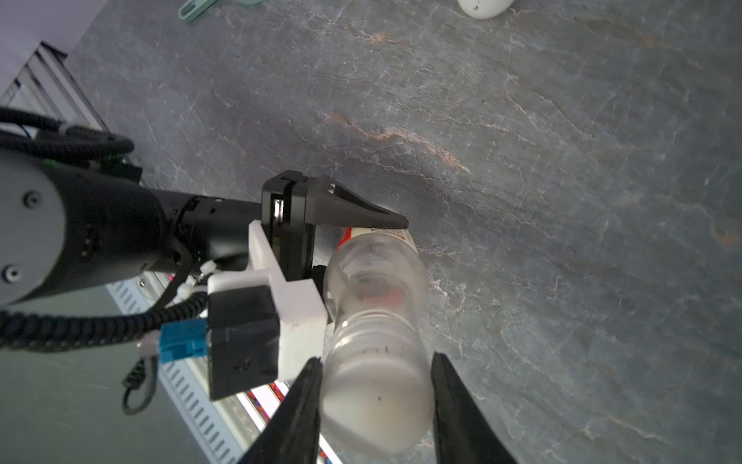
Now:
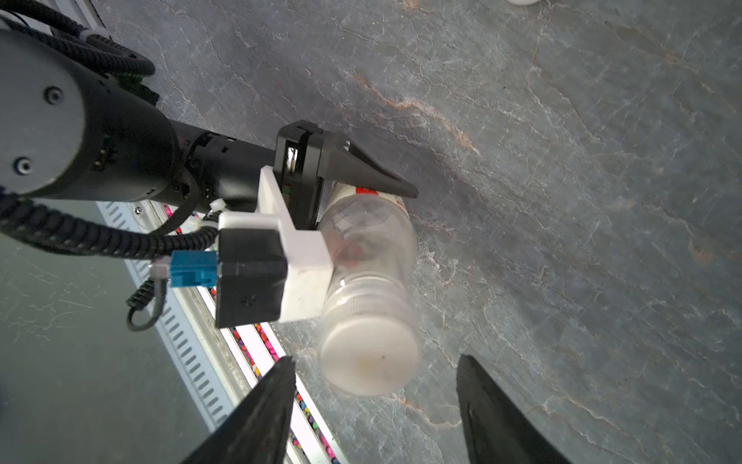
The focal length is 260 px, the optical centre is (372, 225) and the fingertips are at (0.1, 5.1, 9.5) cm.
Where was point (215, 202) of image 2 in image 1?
[206, 265]
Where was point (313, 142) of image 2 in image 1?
[298, 192]
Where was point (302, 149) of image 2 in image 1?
[287, 200]
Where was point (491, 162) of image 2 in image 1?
[483, 178]
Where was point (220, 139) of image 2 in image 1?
[208, 200]
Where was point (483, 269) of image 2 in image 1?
[493, 290]
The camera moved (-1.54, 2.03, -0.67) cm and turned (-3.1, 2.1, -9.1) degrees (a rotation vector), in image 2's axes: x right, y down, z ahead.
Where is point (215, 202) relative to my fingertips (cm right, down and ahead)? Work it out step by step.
Same point in image 1: (206, 265)
Lens distortion: small, but non-square pixels can throw off triangulation
Estimated depth ≈ 16.5 cm
Right of the camera = (x − centre x) × depth / focal length = (215 − 372) × 16.5 / 260 = -10.0 cm
Down from the camera = (y − centre y) × depth / focal length = (202 − 225) × 16.5 / 260 = -1.5 cm
Offset = (right, down, depth) − fingertips = (-10.0, -1.5, 16.5) − (0.1, 5.1, 9.5) = (-10.1, -6.6, 7.0) cm
Between the fingers? no
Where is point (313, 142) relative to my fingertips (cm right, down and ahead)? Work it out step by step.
Same point in image 1: (298, 192)
Lens distortion: small, but non-square pixels can throw off triangulation
Estimated depth ≈ 15.6 cm
Right of the camera ≈ -3.5 cm
Down from the camera ≈ -4.6 cm
Offset = (right, down, depth) − fingertips = (-3.5, -4.6, 15.6) − (0.1, 5.1, 9.5) = (-3.6, -9.7, 6.1) cm
Between the fingers? no
